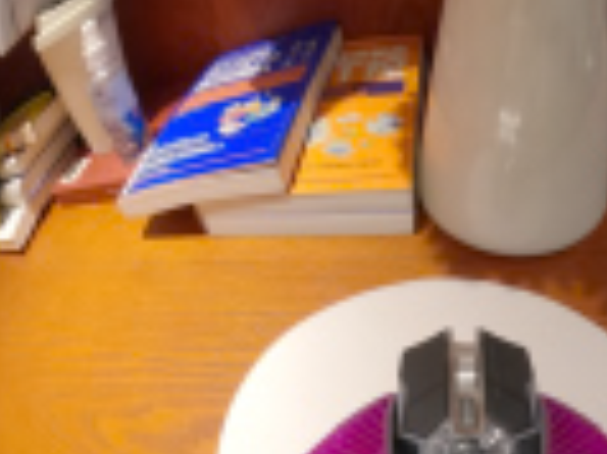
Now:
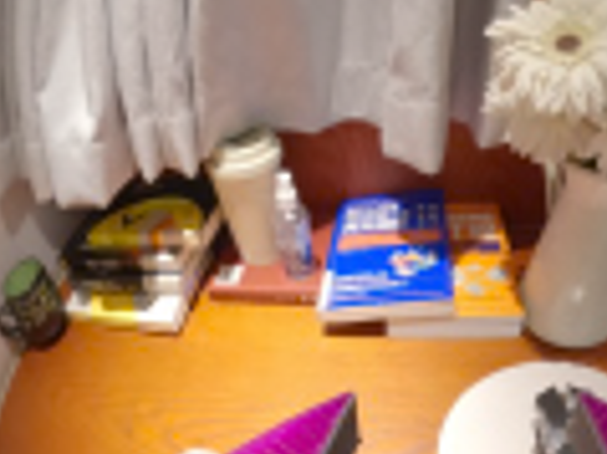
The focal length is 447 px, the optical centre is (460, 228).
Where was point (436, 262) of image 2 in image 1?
[276, 110]
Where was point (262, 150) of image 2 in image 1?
[75, 3]
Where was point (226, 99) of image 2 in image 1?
out of view
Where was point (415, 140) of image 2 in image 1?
out of view
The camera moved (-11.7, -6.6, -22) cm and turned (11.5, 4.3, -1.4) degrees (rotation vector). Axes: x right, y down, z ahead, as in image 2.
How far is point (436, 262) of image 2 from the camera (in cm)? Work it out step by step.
Same point in image 1: (276, 110)
Lens distortion: too large to triangulate
Depth ≈ 50.0 cm
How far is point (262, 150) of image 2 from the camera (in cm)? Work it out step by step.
Same point in image 1: (75, 3)
Lens distortion: too large to triangulate
Depth ≈ 44.8 cm
